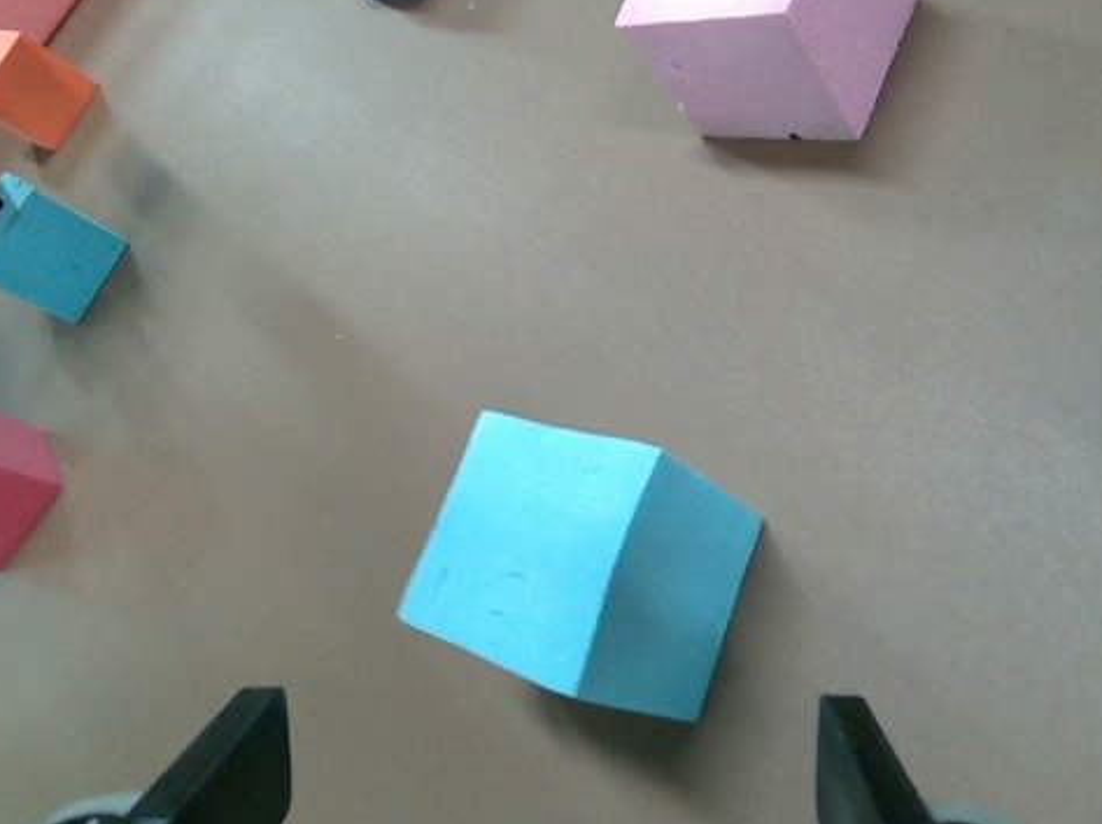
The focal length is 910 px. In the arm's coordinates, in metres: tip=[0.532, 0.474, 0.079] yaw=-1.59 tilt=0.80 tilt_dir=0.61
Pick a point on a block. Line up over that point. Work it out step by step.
Block: pixel (581, 562)
Where the gripper would land: (764, 756)
Offset right in the image ≈ -0.016 m
Offset up in the image ≈ 0.040 m
Image right, in the arm's axes = (cos(yaw), sin(yaw)) = (cos(-1.59), sin(-1.59)) = (-0.019, -1.000)
Image up, in the arm's axes = (-sin(yaw), cos(yaw)) = (1.000, -0.019)
Move = offset right * image right + offset up * image up = -0.016 * (-0.019, -1.000) + 0.040 * (1.000, -0.019) = (0.040, 0.015) m
Goal = tip + move = (0.532, 0.474) + (0.040, 0.015) = (0.572, 0.489) m
Length of the move = sqrt(0.040^2 + 0.015^2) = 0.043 m
Lined up before the move (within 0.02 m)? 0.043 >= 0.02, so no
